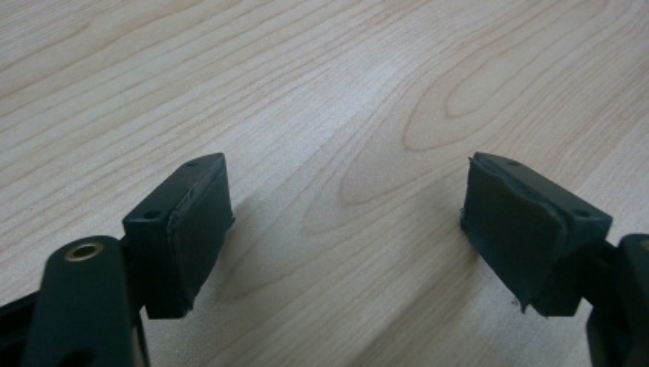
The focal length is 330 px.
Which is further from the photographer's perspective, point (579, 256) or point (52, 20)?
point (52, 20)

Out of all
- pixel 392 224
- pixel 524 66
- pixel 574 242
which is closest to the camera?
pixel 574 242

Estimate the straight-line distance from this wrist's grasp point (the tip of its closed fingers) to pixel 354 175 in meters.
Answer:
0.006

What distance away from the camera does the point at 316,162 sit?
116 millimetres

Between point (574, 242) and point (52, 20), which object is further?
point (52, 20)

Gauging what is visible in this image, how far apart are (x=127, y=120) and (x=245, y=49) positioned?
54 millimetres

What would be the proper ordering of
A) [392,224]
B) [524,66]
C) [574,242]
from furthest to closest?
[524,66] > [392,224] > [574,242]

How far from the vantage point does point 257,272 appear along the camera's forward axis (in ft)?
0.330

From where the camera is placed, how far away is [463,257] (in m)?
0.102

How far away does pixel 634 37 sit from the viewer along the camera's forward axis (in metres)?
0.140

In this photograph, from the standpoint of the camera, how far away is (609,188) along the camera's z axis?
11.1cm

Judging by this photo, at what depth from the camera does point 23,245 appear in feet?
0.342

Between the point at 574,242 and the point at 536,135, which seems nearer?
the point at 574,242

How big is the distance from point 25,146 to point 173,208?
9.8 cm

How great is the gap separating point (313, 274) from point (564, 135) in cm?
10.3

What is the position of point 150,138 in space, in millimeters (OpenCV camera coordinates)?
(-63, -17, 120)

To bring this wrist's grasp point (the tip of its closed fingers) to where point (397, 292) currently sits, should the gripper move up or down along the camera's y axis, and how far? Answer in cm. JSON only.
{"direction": "down", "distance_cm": 3.0}

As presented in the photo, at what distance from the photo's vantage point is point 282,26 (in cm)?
14.4

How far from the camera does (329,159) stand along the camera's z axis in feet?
0.382

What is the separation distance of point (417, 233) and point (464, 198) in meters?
0.020

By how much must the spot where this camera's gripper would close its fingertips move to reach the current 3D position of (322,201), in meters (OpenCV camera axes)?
(-0.011, 0.004, -0.001)

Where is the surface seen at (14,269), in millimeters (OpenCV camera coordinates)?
(-95, 26, 101)

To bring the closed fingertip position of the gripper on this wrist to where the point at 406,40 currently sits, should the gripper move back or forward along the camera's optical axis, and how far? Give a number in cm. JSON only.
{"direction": "forward", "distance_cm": 2.9}

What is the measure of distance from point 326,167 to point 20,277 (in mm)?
100

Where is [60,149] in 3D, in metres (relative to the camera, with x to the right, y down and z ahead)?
(-0.095, -0.013, 0.119)

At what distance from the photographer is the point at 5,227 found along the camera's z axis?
0.106m

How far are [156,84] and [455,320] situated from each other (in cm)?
13.5
